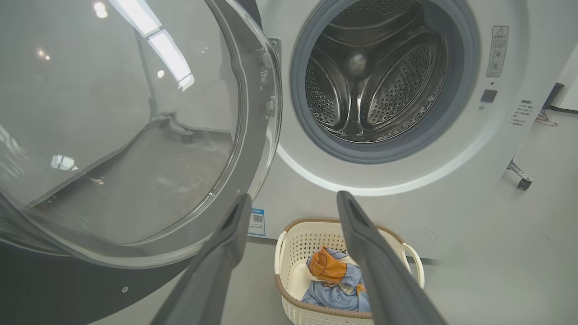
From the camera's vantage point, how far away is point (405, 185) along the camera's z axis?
0.508 meters

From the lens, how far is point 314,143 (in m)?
0.491

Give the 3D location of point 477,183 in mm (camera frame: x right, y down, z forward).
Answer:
(407, 25, 467)

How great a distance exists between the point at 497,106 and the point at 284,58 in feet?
1.332

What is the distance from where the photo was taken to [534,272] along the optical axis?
0.612 meters

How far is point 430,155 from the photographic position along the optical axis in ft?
1.550

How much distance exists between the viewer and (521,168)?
114.5cm

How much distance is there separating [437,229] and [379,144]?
0.886 ft

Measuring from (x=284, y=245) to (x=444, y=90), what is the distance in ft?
1.477

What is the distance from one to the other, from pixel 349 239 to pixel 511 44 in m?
0.484

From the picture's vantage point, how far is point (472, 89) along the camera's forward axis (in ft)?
1.305

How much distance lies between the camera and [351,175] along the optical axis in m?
0.518

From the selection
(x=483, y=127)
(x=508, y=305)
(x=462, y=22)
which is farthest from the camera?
(x=508, y=305)

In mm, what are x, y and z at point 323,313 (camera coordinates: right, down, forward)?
(59, 241, 376)

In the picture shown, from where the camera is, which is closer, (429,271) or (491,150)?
(491,150)

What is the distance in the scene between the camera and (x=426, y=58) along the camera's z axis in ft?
1.293

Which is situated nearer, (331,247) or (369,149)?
(369,149)

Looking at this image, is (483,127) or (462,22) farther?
(483,127)

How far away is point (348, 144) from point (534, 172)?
1.330 m

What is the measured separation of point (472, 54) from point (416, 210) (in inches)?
13.08

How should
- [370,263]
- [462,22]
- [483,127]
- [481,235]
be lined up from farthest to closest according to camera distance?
1. [481,235]
2. [483,127]
3. [462,22]
4. [370,263]

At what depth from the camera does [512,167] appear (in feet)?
3.345

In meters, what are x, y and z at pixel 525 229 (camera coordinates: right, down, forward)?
(0.852, 0.207, 0.759)
